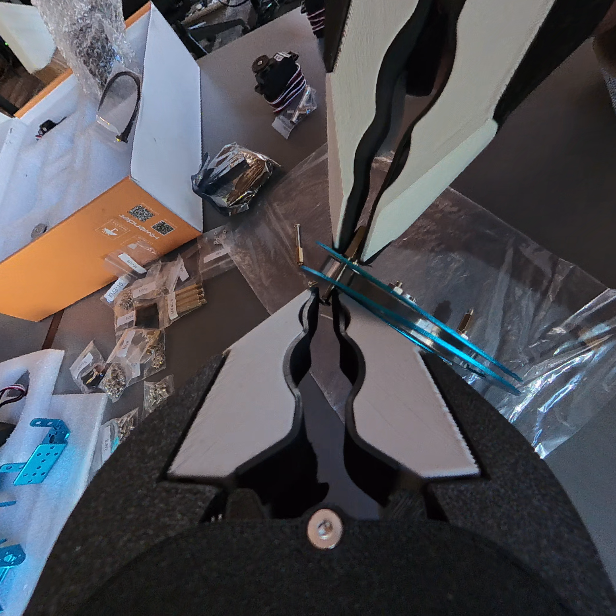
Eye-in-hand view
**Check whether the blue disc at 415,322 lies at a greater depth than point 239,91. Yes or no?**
No.

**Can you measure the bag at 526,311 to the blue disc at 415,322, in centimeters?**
Roughly 12.8 cm.

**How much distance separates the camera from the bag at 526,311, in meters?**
Roughly 0.190 m.

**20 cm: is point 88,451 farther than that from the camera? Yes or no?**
Yes.

